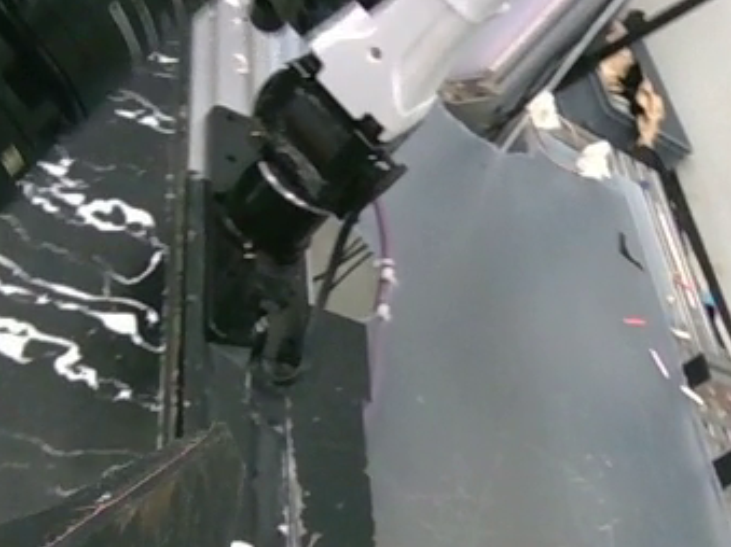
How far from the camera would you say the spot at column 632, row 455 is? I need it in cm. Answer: 74.2 centimeters.
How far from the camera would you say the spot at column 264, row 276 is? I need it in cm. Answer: 61.0 centimeters.
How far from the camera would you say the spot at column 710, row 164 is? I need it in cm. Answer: 285.5 centimeters.
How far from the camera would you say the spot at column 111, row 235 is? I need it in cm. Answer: 57.6 centimeters.
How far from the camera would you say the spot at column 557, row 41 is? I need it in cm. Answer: 85.2 centimeters.
